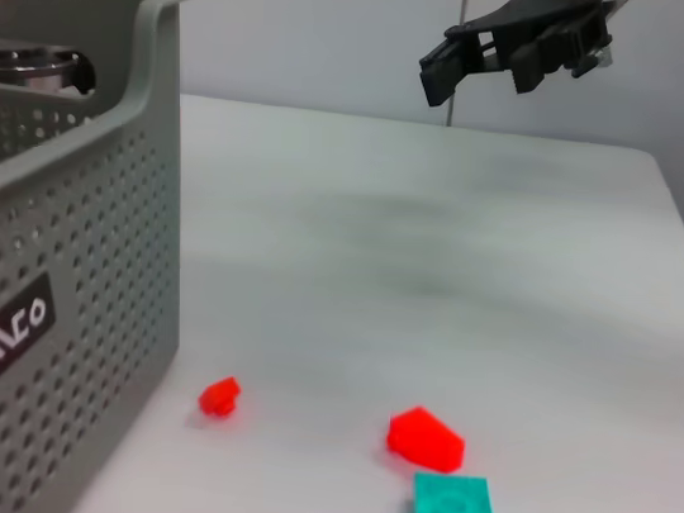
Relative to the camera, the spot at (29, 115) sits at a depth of 0.42m.
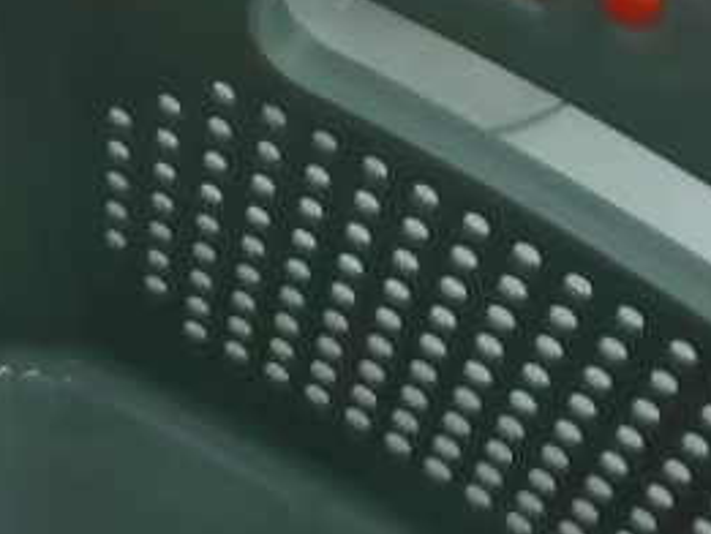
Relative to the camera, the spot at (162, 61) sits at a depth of 0.29m.
